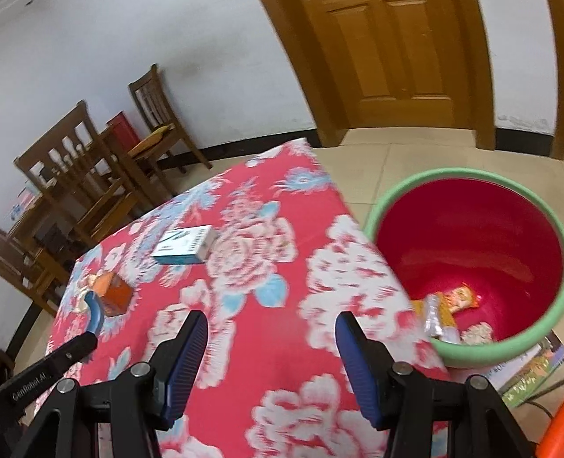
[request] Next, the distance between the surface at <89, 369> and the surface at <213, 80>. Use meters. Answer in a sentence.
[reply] Going straight from the surface at <89, 369> to the surface at <213, 80> covers 1.684 m.
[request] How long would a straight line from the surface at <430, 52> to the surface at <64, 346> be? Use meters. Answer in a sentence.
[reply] The distance of the surface at <430, 52> from the surface at <64, 346> is about 1.610 m.
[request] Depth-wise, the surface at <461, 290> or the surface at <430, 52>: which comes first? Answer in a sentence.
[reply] In this photo, of the surface at <461, 290> and the surface at <430, 52>, the one closer to the camera is the surface at <461, 290>.
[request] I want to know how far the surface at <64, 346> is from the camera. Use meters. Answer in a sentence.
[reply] From the viewpoint of this photo, the surface at <64, 346> is 0.157 m away.
